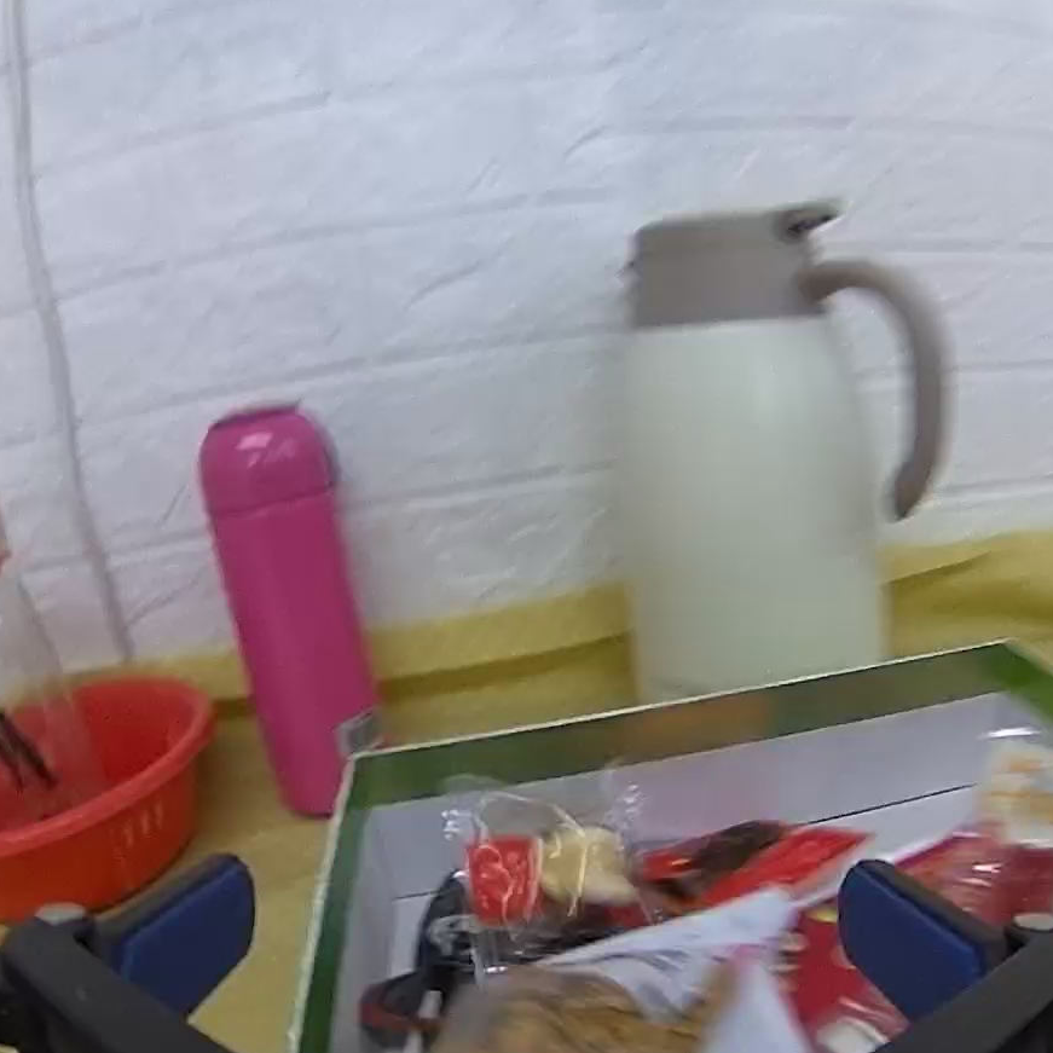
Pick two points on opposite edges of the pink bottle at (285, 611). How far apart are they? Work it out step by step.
Real size ≈ 5.9 cm
Endpoints: (235, 623), (353, 597)
Size in the image = √((353 − 235)² + (623 − 597)²) = 121 px
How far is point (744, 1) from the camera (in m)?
0.409
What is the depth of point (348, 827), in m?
0.304
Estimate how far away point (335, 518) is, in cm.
41.8
